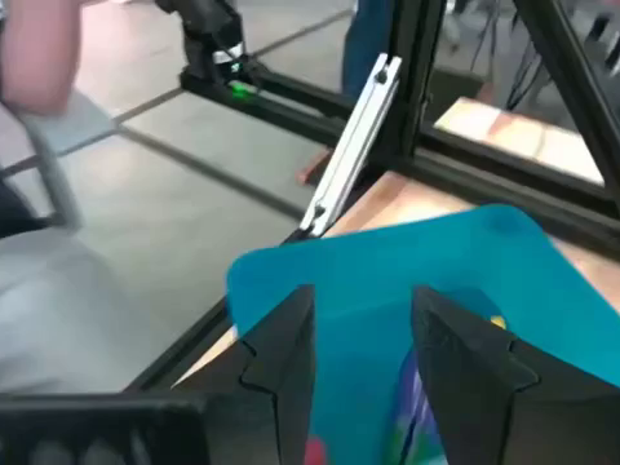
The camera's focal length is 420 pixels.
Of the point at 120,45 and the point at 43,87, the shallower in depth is the point at 43,87.
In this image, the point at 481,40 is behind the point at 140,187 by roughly 0.73 m.
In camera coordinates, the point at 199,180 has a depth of 1.70 m.
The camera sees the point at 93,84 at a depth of 2.21 m.
